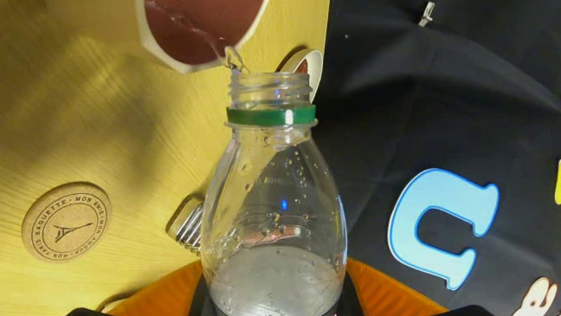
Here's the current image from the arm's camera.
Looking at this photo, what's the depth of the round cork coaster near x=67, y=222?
8.0 in
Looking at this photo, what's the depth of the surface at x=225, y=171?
4.1 in
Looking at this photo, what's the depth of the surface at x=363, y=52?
33.2 in
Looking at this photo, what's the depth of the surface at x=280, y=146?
3.8 in
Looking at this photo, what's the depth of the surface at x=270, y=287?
3.8 in
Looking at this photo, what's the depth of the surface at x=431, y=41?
31.4 in
